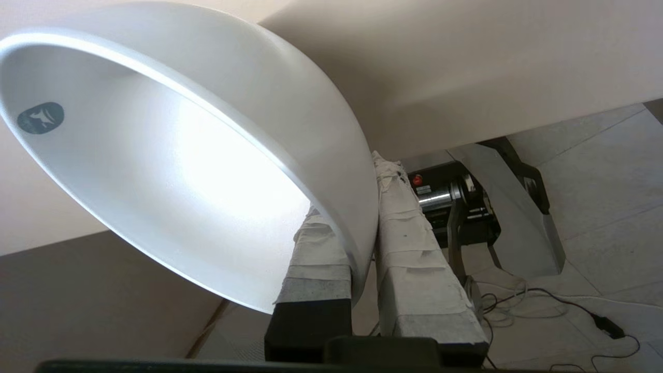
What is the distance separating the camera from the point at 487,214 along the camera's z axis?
101.0cm

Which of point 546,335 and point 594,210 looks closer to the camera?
point 594,210

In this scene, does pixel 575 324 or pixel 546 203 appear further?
pixel 575 324

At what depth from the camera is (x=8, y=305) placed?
0.759m

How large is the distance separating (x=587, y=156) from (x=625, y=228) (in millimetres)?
333

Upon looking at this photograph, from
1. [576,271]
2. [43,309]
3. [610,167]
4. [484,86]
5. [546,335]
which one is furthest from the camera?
[546,335]

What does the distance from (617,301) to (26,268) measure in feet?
6.452

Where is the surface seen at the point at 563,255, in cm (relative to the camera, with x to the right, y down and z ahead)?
(71.4, 21.2, 101.8)

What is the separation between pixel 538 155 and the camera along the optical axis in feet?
3.475

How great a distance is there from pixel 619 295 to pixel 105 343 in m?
1.799

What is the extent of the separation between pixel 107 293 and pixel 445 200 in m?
1.021

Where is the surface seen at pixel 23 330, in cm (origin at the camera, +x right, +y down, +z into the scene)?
(-73.0, 33.8, 77.4)

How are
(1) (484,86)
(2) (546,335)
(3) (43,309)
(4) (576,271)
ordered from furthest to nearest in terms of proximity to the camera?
(2) (546,335) → (4) (576,271) → (3) (43,309) → (1) (484,86)

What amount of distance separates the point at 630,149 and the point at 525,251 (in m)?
0.421

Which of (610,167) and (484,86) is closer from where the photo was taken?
(484,86)

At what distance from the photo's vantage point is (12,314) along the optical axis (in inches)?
30.04

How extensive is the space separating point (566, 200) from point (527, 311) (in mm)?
657

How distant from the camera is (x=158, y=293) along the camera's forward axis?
1.063 meters

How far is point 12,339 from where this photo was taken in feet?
2.489

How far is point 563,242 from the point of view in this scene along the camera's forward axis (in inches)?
48.30

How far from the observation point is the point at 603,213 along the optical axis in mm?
1102

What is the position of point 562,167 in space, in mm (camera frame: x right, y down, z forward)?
(735, -65, 1054)

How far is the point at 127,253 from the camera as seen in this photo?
1.006m
